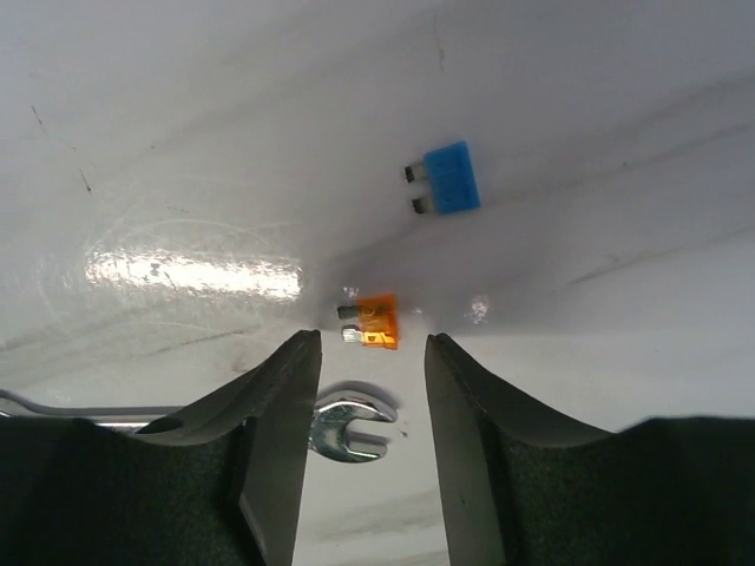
| left or right the blue fuse at pixel (446, 165) | Right |
| estimated depth of the small orange fuse at pixel (375, 330) | 154 mm |
| fingertips to the blue fuse at pixel (446, 165) along approach axis | 27 mm |
